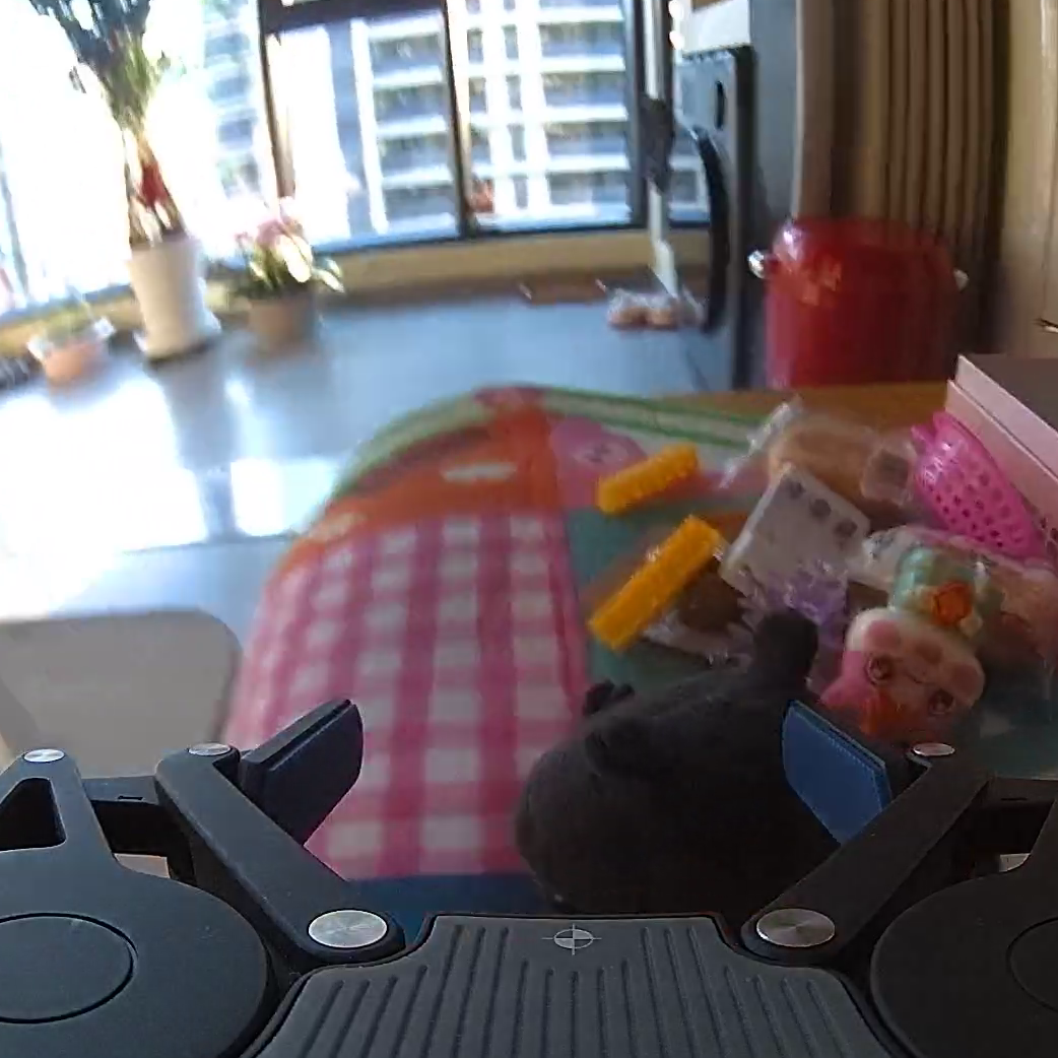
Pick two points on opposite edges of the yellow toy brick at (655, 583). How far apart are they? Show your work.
Physical span ≈ 6.5 cm
Endpoints: (600, 641), (712, 526)
Span in pixels = √((712 − 600)² + (641 − 526)²) = 161 px
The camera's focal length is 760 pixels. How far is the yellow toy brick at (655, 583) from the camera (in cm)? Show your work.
Distance = focal length × physical span ÷ span in pixels = 760 × 6.5 ÷ 161 = 30.7 cm
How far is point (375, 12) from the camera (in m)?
2.27
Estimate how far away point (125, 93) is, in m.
2.02
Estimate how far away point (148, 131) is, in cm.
212.8
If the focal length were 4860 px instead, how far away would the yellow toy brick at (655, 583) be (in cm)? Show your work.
Distance = focal length × physical span ÷ span in pixels = 4860 × 6.5 ÷ 161 = 196.2 cm
